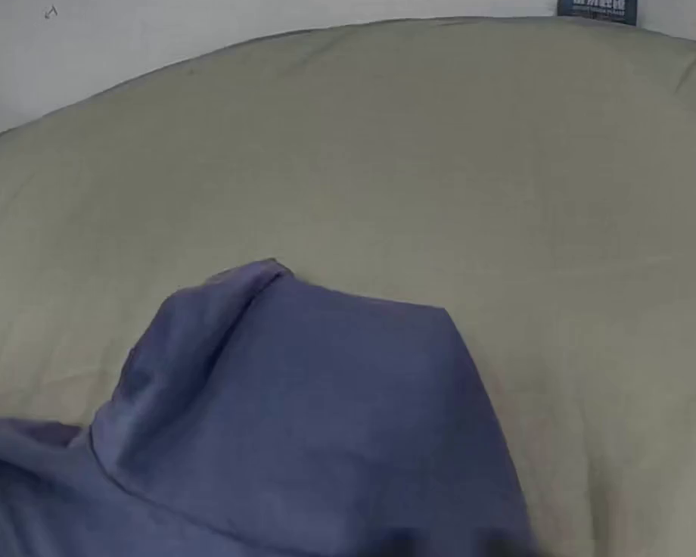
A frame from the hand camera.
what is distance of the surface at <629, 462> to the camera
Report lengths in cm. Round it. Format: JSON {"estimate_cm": 13}
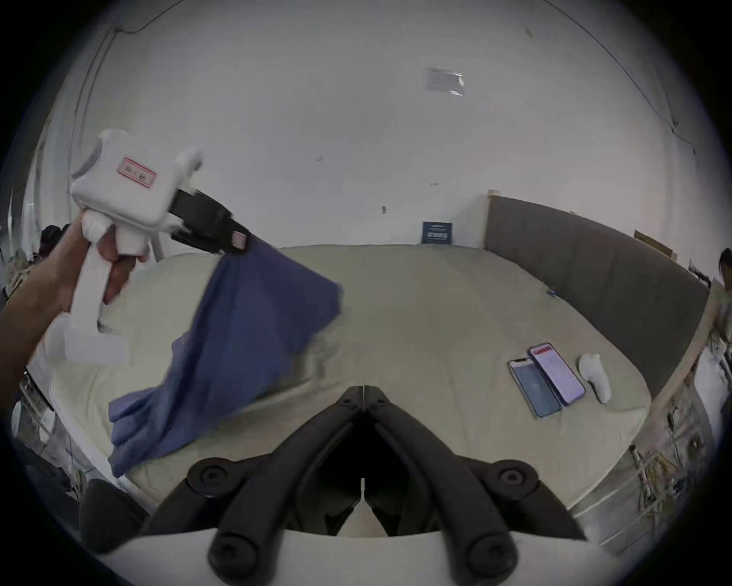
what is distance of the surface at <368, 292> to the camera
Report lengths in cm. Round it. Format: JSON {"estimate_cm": 63}
